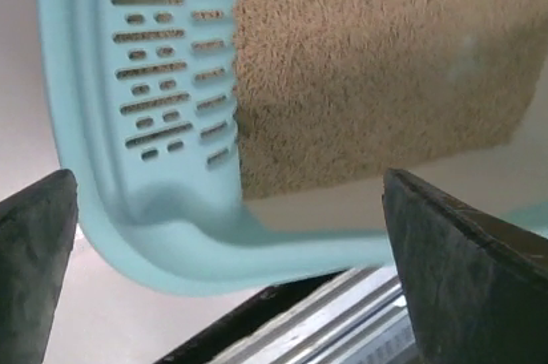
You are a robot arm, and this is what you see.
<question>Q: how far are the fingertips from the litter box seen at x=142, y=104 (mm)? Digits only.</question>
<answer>79</answer>
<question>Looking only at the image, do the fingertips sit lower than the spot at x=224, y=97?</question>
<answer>yes</answer>
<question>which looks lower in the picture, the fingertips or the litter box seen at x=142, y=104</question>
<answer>the fingertips</answer>
